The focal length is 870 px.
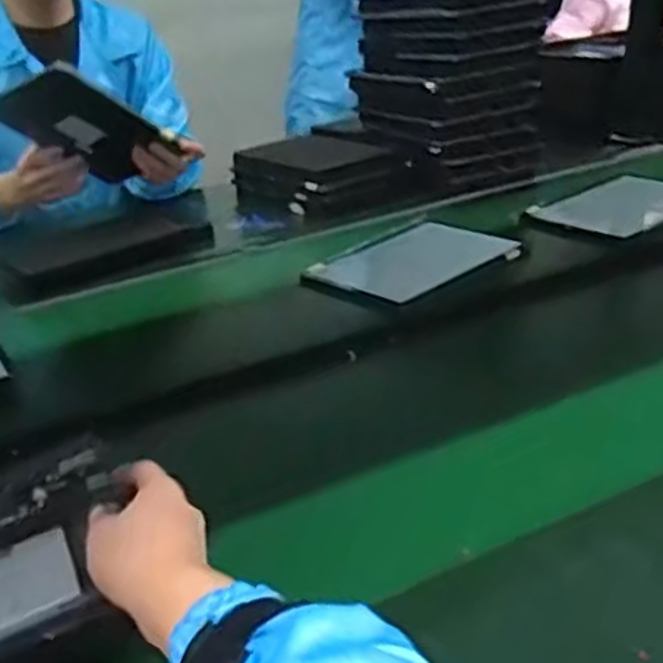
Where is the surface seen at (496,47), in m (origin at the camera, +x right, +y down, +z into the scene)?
(0.238, -0.414, 1.305)

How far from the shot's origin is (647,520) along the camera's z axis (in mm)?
609

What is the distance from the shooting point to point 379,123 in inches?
57.58

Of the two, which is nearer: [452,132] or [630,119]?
[452,132]

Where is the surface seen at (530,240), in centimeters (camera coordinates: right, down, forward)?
(25.9, -12.0, 118.3)

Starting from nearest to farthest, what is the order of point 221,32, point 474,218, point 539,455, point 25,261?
point 539,455, point 474,218, point 25,261, point 221,32

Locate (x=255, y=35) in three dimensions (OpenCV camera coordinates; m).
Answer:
(-0.167, -0.645, 1.895)

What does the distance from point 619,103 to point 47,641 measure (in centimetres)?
134.3

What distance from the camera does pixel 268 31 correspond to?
192.5 centimetres

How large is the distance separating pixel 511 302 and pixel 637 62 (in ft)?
1.76

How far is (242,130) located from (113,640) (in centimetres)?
163.5

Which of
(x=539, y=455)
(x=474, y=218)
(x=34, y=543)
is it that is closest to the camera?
(x=34, y=543)

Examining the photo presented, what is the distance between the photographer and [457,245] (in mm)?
1134

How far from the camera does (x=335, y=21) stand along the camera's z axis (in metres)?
2.02

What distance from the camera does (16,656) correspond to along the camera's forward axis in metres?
0.48

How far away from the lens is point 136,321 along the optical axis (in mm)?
1106

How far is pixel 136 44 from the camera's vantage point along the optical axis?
1474 mm

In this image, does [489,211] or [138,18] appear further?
[138,18]

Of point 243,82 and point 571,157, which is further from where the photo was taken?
point 243,82

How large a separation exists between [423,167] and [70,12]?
63.1 cm

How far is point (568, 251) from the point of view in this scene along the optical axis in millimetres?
1191

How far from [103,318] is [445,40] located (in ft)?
2.15

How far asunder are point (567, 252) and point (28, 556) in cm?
86.0
